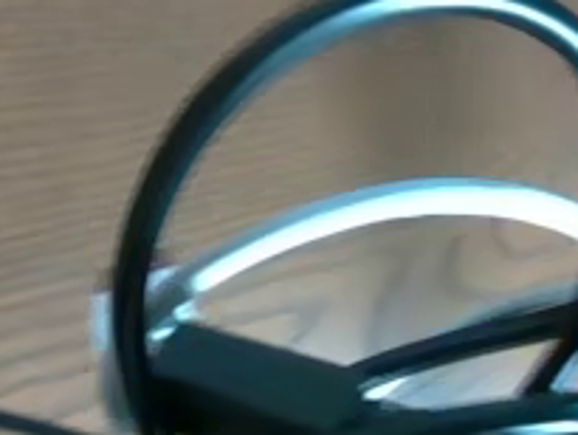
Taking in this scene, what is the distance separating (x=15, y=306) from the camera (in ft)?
0.88

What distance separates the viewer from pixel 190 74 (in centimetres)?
33.9

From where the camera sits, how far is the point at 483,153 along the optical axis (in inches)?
23.10

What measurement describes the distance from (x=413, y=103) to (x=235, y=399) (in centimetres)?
41.5

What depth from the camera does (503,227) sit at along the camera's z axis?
0.61 m

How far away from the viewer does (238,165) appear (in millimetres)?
365

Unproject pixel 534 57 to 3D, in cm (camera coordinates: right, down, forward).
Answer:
(17.5, -11.5, 67.1)

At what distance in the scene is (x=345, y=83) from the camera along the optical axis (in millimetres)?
439

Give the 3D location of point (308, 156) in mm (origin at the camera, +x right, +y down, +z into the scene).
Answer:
(8, -27, 411)

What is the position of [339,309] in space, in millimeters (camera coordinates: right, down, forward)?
(23, 43, 433)

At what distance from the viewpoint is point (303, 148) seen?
0.41 meters

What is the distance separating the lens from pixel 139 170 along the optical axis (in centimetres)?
31.6

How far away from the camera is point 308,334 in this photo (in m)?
0.41
